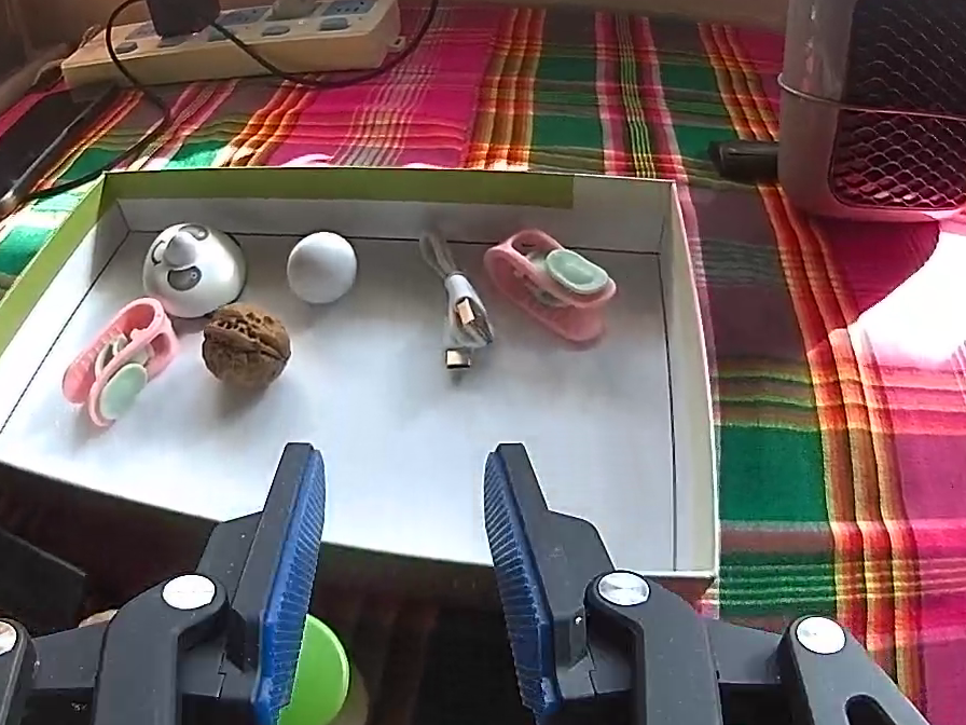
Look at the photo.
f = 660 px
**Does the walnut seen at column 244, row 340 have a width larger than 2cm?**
Yep.

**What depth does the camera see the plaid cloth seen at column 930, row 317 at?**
Approximately 20.6cm.

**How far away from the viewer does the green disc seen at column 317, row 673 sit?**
Approximately 12.6cm.

